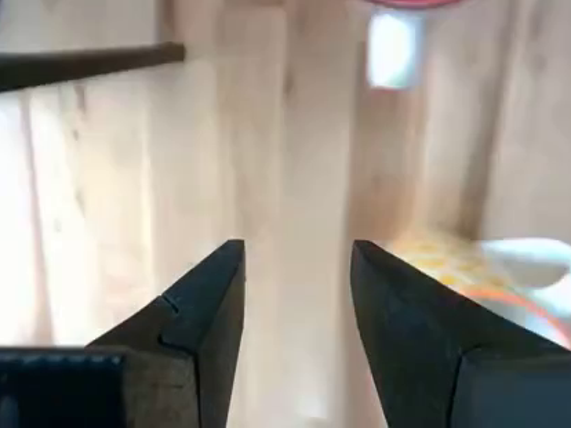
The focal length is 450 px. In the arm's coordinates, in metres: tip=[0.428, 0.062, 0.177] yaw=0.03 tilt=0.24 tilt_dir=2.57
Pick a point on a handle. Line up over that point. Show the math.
Handle: at (568, 297)
Where the gripper would land: (338, 153)
Offset right in the picture ≈ 0.150 m
Offset up in the picture ≈ -0.091 m
Picture right, in the arm's axes = (cos(yaw), sin(yaw)) = (cos(0.03), sin(0.03)) = (1.000, 0.030)
Picture up, in the arm's axes = (-sin(yaw), cos(yaw)) = (-0.030, 1.000)
Move = offset right * picture right + offset up * picture up = 0.150 * (1.000, 0.030) + (-0.091) * (-0.030, 1.000) = (0.153, -0.086) m
Target = tip + move = (0.428, 0.062) + (0.153, -0.086) = (0.581, -0.024) m
Length of the move = sqrt(0.153^2 + (-0.086)^2) = 0.176 m
Lined up to begin with (within 0.02 m)? 0.176 >= 0.02, so no
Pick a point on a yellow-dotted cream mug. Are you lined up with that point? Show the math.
Yellow-dotted cream mug: at (528, 276)
Where the gripper would land: (338, 153)
Offset right in the picture ≈ 0.125 m
Offset up in the picture ≈ -0.078 m
Picture right, in the arm's axes = (cos(yaw), sin(yaw)) = (cos(0.03), sin(0.03)) = (1.000, 0.030)
Picture up, in the arm's axes = (-sin(yaw), cos(yaw)) = (-0.030, 1.000)
Move = offset right * picture right + offset up * picture up = 0.125 * (1.000, 0.030) + (-0.078) * (-0.030, 1.000) = (0.127, -0.074) m
Target = tip + move = (0.428, 0.062) + (0.127, -0.074) = (0.555, -0.012) m
Length of the move = sqrt(0.127^2 + (-0.074)^2) = 0.147 m
Lined up (within 0.02 m)? 0.147 >= 0.02, so no
